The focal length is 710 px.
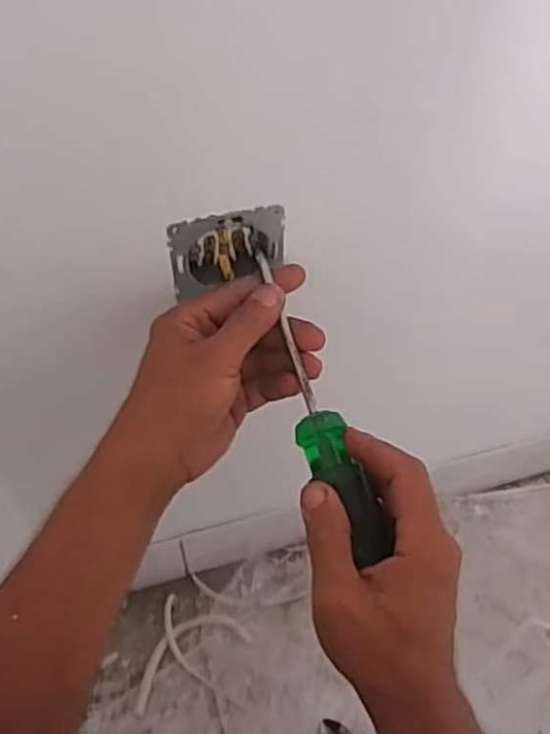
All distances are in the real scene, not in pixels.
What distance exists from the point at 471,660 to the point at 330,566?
1.604ft

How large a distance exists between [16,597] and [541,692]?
0.596 m

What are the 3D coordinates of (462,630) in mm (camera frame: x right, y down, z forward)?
(205, 287, 778)

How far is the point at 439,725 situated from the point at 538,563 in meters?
0.525

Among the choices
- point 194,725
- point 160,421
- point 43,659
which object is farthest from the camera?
point 194,725

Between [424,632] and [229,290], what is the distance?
0.219 m

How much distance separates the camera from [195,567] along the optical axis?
0.798m

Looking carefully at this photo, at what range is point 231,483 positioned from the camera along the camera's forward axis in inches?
31.41

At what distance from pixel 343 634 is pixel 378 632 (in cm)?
1.7

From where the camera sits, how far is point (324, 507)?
0.369 metres

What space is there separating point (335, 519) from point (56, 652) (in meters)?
0.146

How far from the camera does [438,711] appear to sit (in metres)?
0.330

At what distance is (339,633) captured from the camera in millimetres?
341

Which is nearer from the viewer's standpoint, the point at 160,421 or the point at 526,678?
the point at 160,421

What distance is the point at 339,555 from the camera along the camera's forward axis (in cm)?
35.6

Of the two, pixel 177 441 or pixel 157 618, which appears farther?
pixel 157 618

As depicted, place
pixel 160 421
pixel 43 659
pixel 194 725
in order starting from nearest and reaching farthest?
pixel 43 659 → pixel 160 421 → pixel 194 725

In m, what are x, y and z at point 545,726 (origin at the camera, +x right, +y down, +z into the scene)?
(0.271, 0.359, 0.712)

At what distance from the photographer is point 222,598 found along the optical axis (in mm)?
763

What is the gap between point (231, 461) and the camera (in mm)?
801

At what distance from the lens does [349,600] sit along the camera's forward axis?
13.42 inches

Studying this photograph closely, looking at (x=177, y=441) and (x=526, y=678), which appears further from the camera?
(x=526, y=678)

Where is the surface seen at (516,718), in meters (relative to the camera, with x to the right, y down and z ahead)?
(0.244, 0.353, 0.718)
